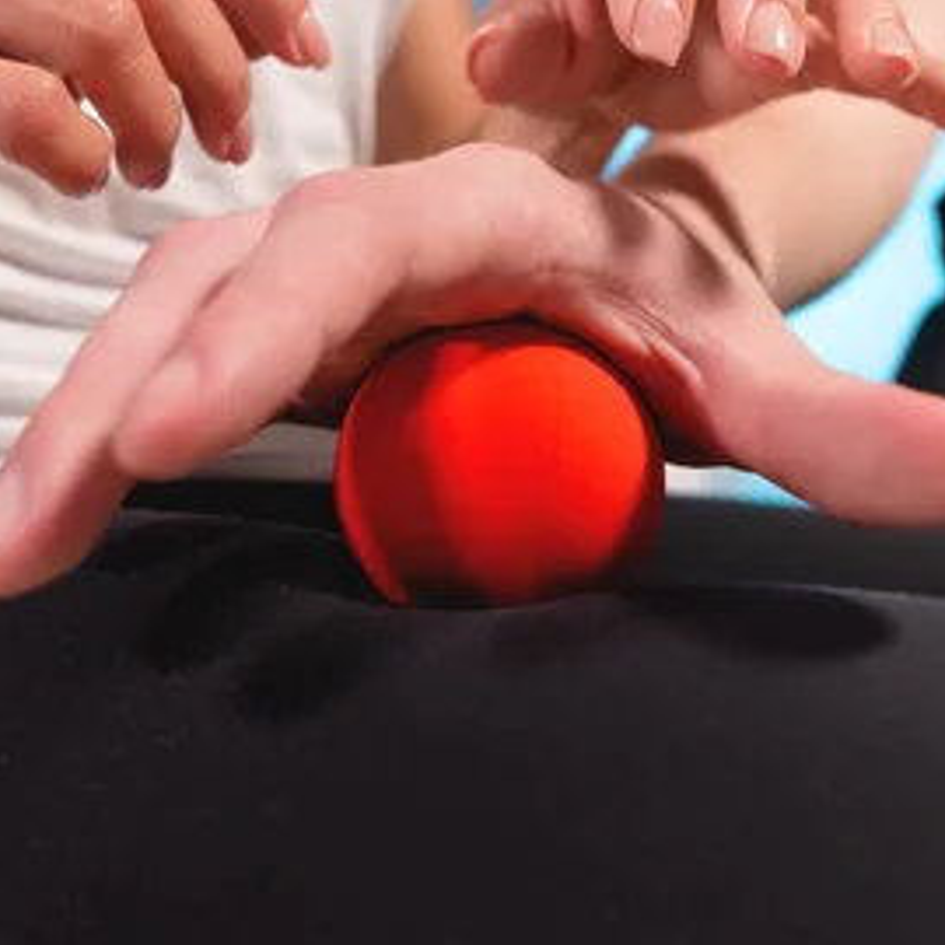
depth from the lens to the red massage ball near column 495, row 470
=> 51 centimetres.
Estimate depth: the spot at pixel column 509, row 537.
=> 52 centimetres.
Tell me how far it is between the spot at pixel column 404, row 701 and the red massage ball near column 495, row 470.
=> 5 centimetres.
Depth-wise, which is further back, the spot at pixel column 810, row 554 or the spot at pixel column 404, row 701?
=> The spot at pixel column 810, row 554.
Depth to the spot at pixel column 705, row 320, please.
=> 54 centimetres.
